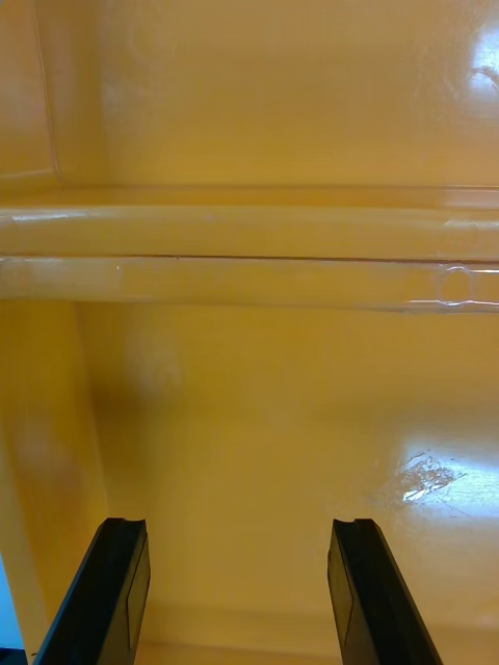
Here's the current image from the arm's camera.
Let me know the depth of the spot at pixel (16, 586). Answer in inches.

roughly 7.3 in

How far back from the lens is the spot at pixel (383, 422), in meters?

roughly 0.215 m

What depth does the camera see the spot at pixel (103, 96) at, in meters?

roughly 0.171 m

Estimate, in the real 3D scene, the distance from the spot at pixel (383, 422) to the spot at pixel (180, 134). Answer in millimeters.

roughly 170 mm

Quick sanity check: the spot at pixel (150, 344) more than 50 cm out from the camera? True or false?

false

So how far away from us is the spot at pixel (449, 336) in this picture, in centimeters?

roughly 19.6 cm

